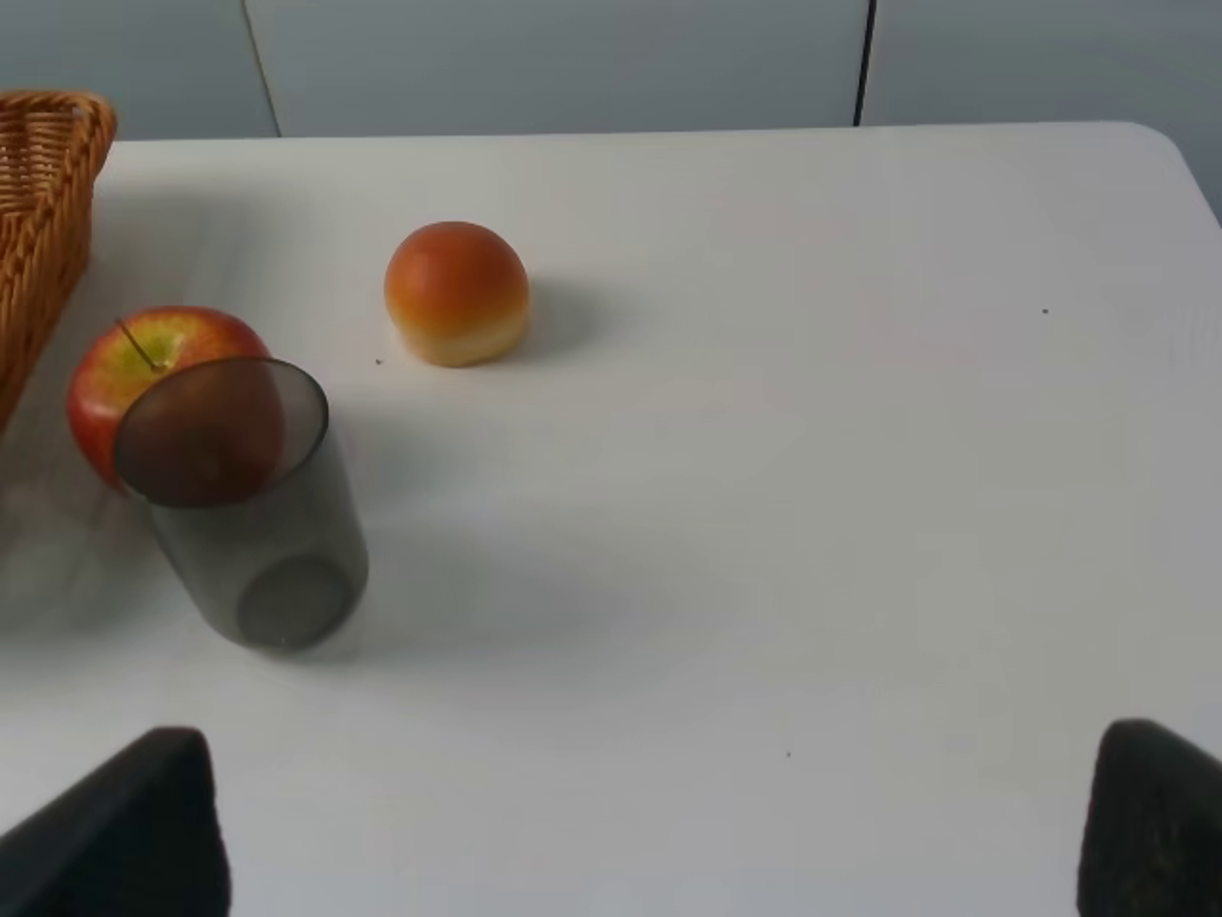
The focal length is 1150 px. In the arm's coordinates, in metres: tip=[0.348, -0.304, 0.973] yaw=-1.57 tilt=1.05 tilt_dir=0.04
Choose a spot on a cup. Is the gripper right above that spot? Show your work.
Cup: pixel (258, 505)
Where the gripper would land: below the picture
Error right in the picture ≈ -0.125 m
Error up in the picture ≈ 0.162 m
Picture right, in the arm's axes = (cos(yaw), sin(yaw)) = (cos(-1.57), sin(-1.57)) = (0.001, -1.000)
Picture up, in the arm's axes = (-sin(yaw), cos(yaw)) = (1.000, 0.001)
Move = error right × picture right + error up × picture up = -0.125 × (0.001, -1.000) + 0.162 × (1.000, 0.001) = (0.162, 0.125) m
Target = tip + move = (0.348, -0.304) + (0.162, 0.125) = (0.510, -0.179) m
Distance to move = √(0.162² + 0.125²) = 0.205 m
Lined up (within 0.02 m)? 0.205 ≥ 0.02, so no
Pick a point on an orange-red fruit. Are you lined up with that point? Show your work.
Orange-red fruit: pixel (455, 291)
Where the gripper would land: below the picture
Error right in the picture ≈ -0.087 m
Error up in the picture ≈ 0.325 m
Picture right, in the arm's axes = (cos(yaw), sin(yaw)) = (cos(-1.57), sin(-1.57)) = (0.001, -1.000)
Picture up, in the arm's axes = (-sin(yaw), cos(yaw)) = (1.000, 0.001)
Move = error right × picture right + error up × picture up = -0.087 × (0.001, -1.000) + 0.325 × (1.000, 0.001) = (0.325, 0.087) m
Target = tip + move = (0.348, -0.304) + (0.325, 0.087) = (0.673, -0.217) m
Distance to move = √(0.325² + 0.087²) = 0.336 m
Lined up (within 0.02 m)? 0.336 ≥ 0.02, so no
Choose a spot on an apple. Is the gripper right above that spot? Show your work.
Apple: pixel (151, 348)
Where the gripper would land: below the picture
Error right in the picture ≈ -0.194 m
Error up in the picture ≈ 0.262 m
Picture right, in the arm's axes = (cos(yaw), sin(yaw)) = (cos(-1.57), sin(-1.57)) = (0.001, -1.000)
Picture up, in the arm's axes = (-sin(yaw), cos(yaw)) = (1.000, 0.001)
Move = error right × picture right + error up × picture up = -0.194 × (0.001, -1.000) + 0.262 × (1.000, 0.001) = (0.262, 0.194) m
Target = tip + move = (0.348, -0.304) + (0.262, 0.194) = (0.610, -0.110) m
Distance to move = √(0.262² + 0.194²) = 0.326 m
Lined up (within 0.02 m)? 0.326 ≥ 0.02, so no
